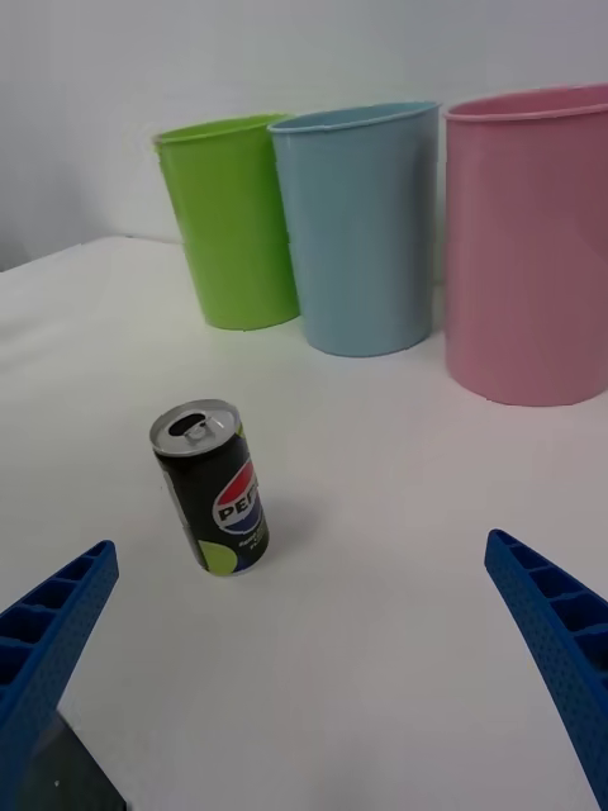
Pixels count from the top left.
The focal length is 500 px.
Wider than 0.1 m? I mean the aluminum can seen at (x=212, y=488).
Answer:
no
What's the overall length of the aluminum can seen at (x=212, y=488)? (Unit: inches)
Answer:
Around 4.4 in long.
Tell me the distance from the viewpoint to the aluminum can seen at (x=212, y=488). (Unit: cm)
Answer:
Roughly 27.9 cm.
